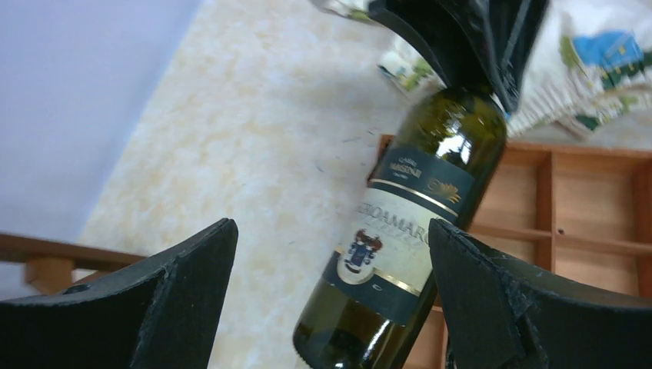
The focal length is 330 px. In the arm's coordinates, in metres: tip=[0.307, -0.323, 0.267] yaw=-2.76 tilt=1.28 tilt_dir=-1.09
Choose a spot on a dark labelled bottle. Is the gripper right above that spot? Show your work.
Dark labelled bottle: at (374, 294)
Going straight down, the gripper lands at: (359, 250)
Error right in the image ~ 0.008 m
Error up in the image ~ -0.025 m
Image right, in the arm's axes = (cos(yaw), sin(yaw)) = (cos(-2.76), sin(-2.76)) = (-0.928, -0.372)
Image up, in the arm's axes = (-sin(yaw), cos(yaw)) = (0.372, -0.928)
Move = error right * image right + error up * image up = 0.008 * (-0.928, -0.372) + (-0.025) * (0.372, -0.928) = (-0.017, 0.020) m
Target = tip + move = (0.307, -0.323) + (-0.017, 0.020) = (0.290, -0.303) m
Distance to move = sqrt((-0.017)**2 + 0.020**2) = 0.026 m
Lined up (within 0.02 m)? 0.026 >= 0.02, so no
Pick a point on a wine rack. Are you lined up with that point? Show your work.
Wine rack: at (564, 214)
Going straight down, the gripper lands at: (359, 250)
Error right in the image ~ 0.174 m
Error up in the image ~ 0.063 m
Image right, in the arm's axes = (cos(yaw), sin(yaw)) = (cos(-2.76), sin(-2.76)) = (-0.928, -0.372)
Image up, in the arm's axes = (-sin(yaw), cos(yaw)) = (0.372, -0.928)
Move = error right * image right + error up * image up = 0.174 * (-0.928, -0.372) + 0.063 * (0.372, -0.928) = (-0.138, -0.123) m
Target = tip + move = (0.307, -0.323) + (-0.138, -0.123) = (0.169, -0.446) m
Distance to move = sqrt((-0.138)**2 + (-0.123)**2) = 0.185 m
Lined up (within 0.02 m)? 0.185 >= 0.02, so no
